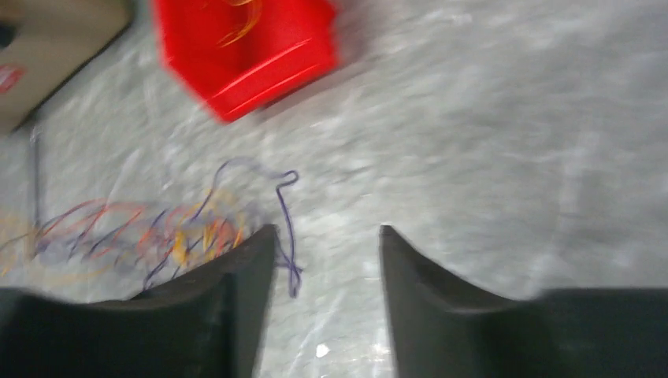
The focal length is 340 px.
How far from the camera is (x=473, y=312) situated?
0.140 ft

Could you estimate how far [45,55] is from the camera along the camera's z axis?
427 mm

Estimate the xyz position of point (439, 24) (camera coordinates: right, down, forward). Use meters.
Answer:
(0.068, -0.112, 0.233)

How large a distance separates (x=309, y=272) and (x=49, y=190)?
1.606 feet

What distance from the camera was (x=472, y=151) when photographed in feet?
0.721

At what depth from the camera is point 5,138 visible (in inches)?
23.87

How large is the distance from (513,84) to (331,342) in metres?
0.224

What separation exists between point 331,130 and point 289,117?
4.4 cm

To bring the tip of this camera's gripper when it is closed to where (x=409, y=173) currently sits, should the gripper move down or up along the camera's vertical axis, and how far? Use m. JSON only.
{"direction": "up", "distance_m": 0.028}

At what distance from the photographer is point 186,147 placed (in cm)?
36.0

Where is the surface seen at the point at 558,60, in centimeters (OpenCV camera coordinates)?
(12.7, -7.4, 19.8)

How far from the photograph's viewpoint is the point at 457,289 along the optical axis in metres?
0.077

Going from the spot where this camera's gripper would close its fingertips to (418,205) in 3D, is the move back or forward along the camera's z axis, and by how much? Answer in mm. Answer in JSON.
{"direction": "forward", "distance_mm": 87}

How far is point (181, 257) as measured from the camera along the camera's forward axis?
0.358 metres

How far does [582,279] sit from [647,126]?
0.088m

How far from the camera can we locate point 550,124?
7.82 inches

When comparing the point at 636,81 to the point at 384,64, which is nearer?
the point at 636,81

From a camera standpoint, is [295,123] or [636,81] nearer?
[636,81]

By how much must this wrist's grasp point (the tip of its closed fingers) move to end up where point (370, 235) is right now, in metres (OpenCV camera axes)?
(0.028, 0.017, 0.104)

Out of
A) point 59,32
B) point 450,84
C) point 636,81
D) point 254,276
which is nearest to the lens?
point 254,276

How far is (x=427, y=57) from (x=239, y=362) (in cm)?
21.8

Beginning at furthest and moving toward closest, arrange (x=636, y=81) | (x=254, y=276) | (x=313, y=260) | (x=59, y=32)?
(x=59, y=32) > (x=313, y=260) > (x=636, y=81) > (x=254, y=276)

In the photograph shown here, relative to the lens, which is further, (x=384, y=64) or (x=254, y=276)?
(x=384, y=64)

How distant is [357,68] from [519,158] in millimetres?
134

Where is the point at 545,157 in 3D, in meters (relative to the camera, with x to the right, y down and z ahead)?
(0.121, -0.017, 0.199)

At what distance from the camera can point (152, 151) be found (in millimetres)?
391

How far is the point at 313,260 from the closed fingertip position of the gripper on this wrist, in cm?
13.5
